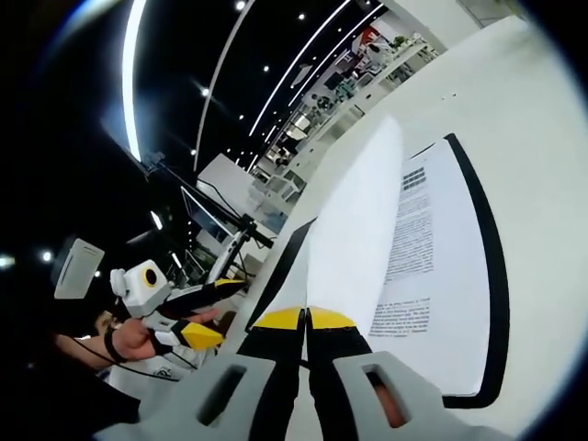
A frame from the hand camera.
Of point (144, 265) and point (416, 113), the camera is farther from point (416, 113).
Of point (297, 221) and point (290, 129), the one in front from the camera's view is point (297, 221).
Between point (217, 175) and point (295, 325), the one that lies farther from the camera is point (217, 175).
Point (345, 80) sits 4249 millimetres from the camera.
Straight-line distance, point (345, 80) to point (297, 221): 5574 millimetres.
